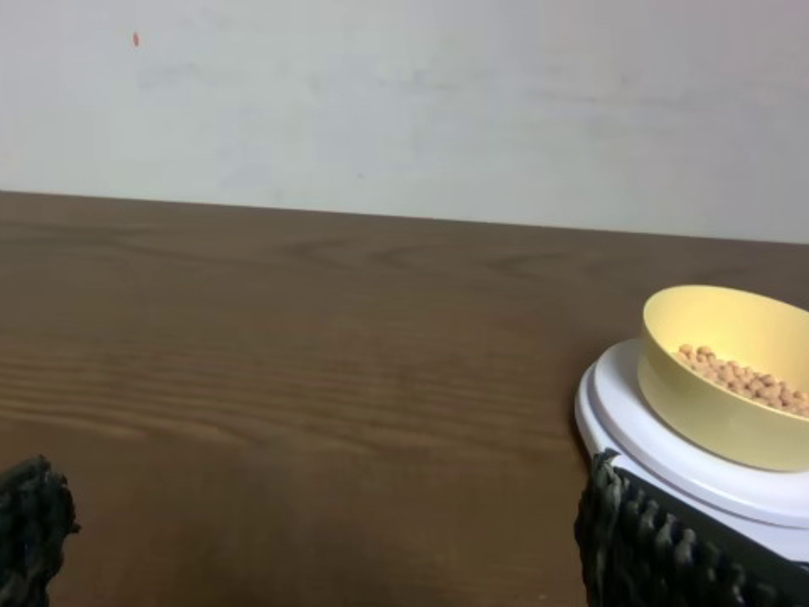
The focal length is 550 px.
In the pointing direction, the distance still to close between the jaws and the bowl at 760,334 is 214 mm.
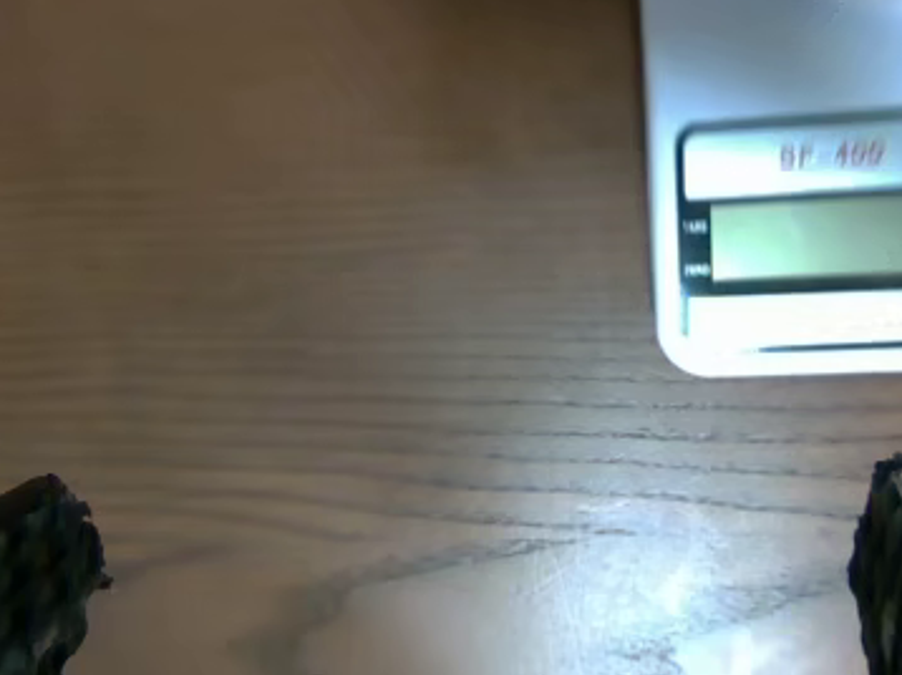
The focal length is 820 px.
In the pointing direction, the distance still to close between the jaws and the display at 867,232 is 97 mm.
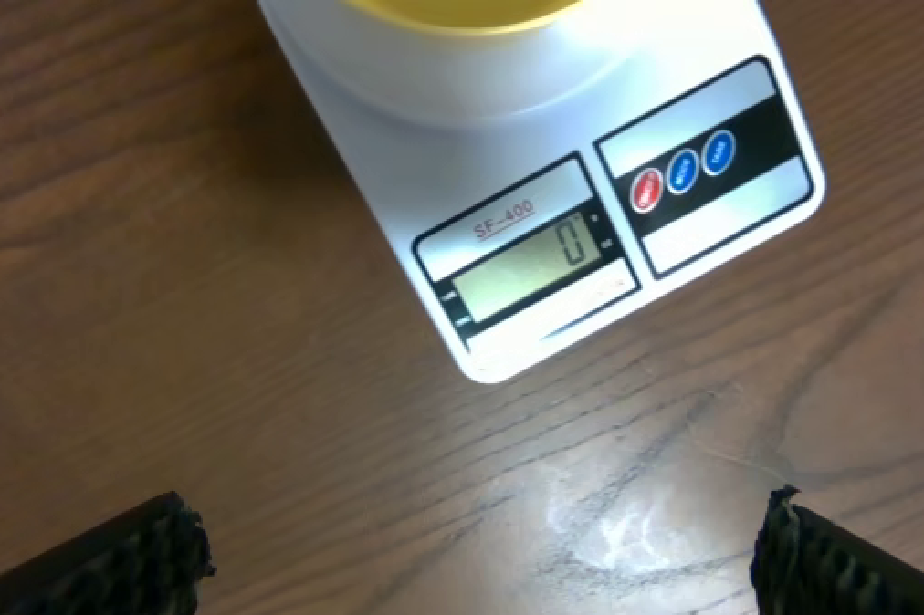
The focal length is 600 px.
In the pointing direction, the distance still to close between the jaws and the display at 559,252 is 133 mm.
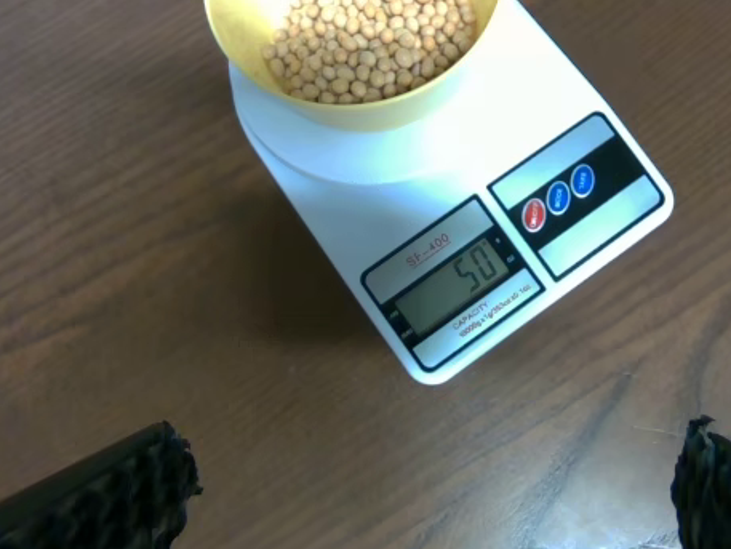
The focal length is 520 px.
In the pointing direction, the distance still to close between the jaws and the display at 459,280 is 144 mm.
